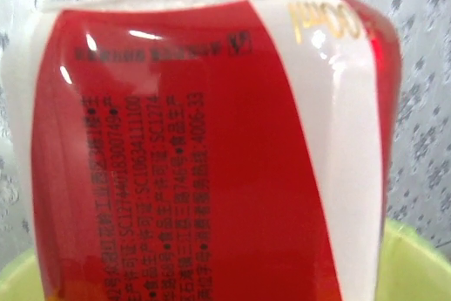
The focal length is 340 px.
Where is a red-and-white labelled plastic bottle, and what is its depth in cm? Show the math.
Pixel: (210, 201)
Edge pixels: (27, 195), (386, 195)
Size in the image = 386 - 27 = 359 px
Actual size ~ 5.8 cm
Depth = focal length * actual size / size in the image = 340 * 5.8 / 359 = 5.5 cm
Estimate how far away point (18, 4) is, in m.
0.218
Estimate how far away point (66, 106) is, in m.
0.049
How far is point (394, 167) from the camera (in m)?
0.461
